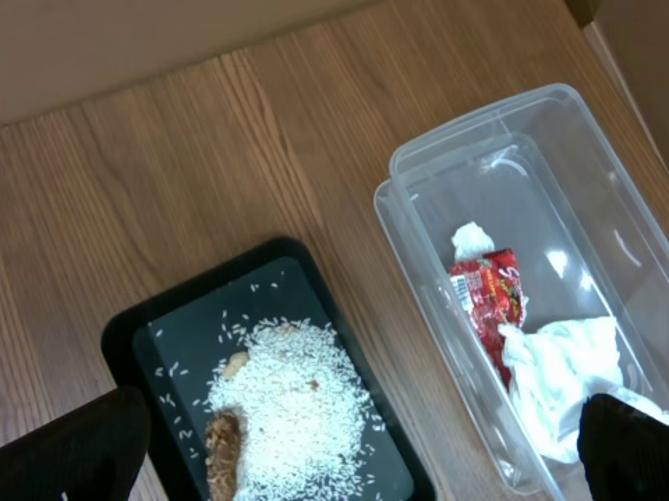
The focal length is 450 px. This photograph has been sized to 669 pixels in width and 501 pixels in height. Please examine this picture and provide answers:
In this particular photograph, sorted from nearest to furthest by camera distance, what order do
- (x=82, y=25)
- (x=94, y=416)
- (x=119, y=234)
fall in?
1. (x=94, y=416)
2. (x=82, y=25)
3. (x=119, y=234)

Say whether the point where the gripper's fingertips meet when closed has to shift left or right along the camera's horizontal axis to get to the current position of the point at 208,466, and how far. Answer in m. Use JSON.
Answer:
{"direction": "left", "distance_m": 0.111}

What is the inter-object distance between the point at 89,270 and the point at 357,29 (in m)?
0.369

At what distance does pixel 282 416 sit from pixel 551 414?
0.769 feet

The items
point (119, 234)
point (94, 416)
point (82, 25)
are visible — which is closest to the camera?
point (94, 416)

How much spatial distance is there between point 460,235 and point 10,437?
424mm

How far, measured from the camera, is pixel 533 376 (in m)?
0.373

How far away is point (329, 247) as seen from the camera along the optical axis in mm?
444

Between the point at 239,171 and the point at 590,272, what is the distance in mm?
371

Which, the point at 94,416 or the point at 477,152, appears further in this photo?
the point at 477,152

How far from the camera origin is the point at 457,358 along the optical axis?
425mm

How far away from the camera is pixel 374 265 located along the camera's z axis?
1.454 ft

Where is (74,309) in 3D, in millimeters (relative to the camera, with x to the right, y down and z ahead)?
(-228, 52, 413)

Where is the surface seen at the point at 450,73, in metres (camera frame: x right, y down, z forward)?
(0.130, -0.198, 0.497)

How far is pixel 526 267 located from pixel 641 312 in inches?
4.54

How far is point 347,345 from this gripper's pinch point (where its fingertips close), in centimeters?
33.2

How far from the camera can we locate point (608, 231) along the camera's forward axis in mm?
411

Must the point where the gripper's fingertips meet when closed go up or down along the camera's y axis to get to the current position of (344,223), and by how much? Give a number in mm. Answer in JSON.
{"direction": "up", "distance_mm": 61}

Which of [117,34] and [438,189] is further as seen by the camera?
[438,189]

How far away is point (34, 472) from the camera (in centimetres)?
6.6

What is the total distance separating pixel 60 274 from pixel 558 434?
1.517ft

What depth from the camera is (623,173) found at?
1.197ft

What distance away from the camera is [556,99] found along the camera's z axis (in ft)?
1.274

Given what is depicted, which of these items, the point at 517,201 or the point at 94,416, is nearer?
the point at 94,416

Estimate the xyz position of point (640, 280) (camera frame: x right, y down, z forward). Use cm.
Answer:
(28.3, 2.8, 39.6)

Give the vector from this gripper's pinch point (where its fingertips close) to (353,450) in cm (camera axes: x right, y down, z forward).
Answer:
(1.1, 14.4, 30.6)

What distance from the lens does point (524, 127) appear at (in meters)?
0.441
